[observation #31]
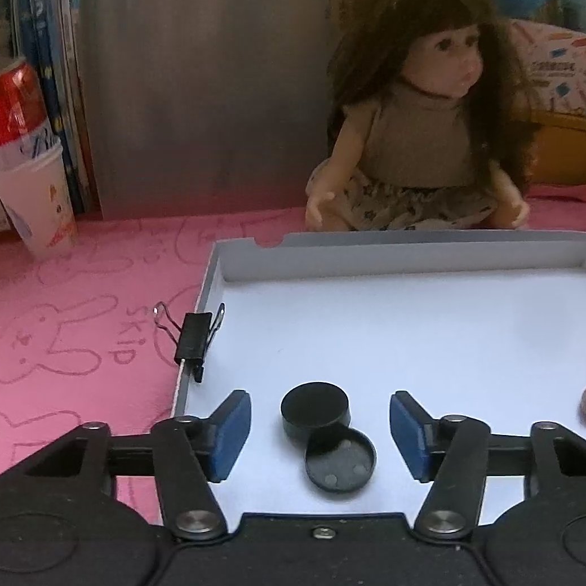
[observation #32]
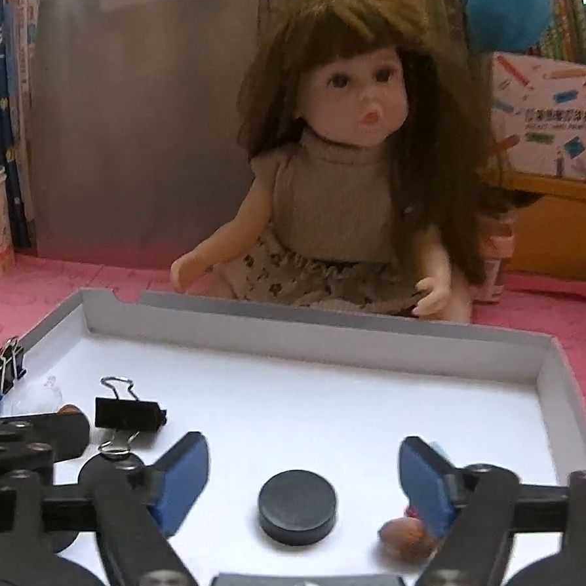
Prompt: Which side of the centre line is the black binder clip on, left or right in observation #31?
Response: left

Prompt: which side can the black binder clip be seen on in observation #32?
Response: left

